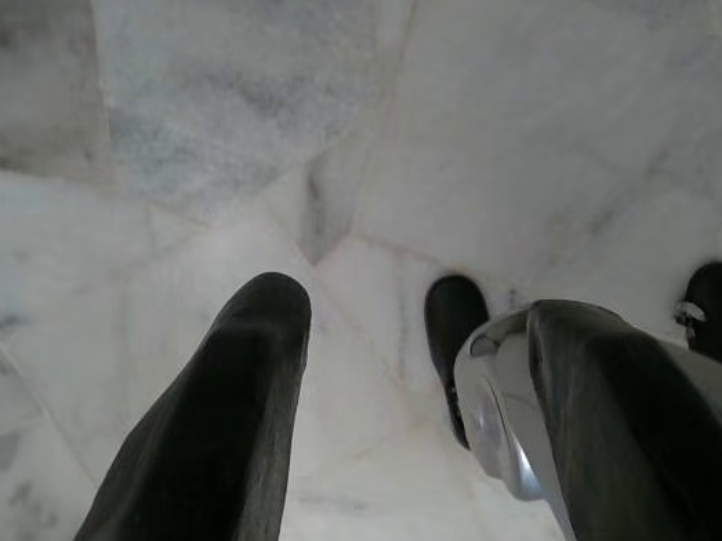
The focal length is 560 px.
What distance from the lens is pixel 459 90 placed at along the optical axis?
0.60 m

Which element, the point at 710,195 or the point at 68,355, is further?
the point at 68,355

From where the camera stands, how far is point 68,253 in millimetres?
654

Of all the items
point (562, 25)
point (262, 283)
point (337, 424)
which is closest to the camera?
point (262, 283)

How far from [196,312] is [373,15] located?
14.93 inches

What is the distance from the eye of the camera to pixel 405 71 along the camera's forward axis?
60.1 centimetres

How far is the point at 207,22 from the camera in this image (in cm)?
61.1

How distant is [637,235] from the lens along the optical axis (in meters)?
0.60

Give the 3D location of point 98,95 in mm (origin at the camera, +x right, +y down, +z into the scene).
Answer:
(-288, -192, 628)

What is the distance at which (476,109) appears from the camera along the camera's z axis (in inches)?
23.60

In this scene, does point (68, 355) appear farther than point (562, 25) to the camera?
Yes

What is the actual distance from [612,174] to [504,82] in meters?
0.15

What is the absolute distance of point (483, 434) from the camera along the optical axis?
0.31 m

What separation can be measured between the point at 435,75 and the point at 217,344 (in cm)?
57.6

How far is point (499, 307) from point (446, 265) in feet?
0.24

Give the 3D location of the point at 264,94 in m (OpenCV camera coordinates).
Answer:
(-0.104, -0.190, 0.614)

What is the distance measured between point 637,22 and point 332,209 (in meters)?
0.38

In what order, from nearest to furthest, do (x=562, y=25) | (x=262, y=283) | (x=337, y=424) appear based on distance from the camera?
(x=262, y=283), (x=562, y=25), (x=337, y=424)

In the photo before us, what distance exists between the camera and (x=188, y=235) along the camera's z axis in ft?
2.10

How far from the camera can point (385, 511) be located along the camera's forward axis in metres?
0.65

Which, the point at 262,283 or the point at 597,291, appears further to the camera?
the point at 597,291

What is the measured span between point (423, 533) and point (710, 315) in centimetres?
40.0

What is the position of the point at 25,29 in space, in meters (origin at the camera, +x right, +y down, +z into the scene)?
(-0.367, -0.264, 0.628)
